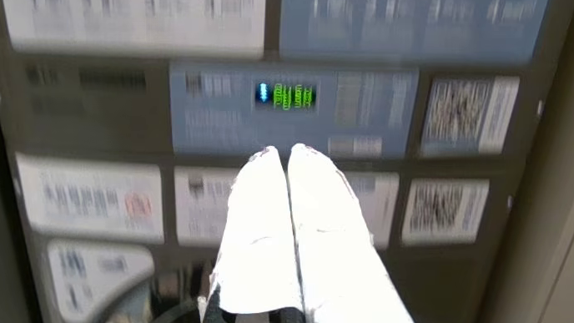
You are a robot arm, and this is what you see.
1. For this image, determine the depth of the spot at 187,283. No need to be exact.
0.75 m
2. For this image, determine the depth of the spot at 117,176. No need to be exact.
0.67 m
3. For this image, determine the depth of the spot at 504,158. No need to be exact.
0.70 m
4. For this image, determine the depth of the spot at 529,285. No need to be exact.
0.81 m
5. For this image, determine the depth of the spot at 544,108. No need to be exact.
0.73 m
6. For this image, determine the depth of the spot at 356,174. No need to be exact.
0.68 m
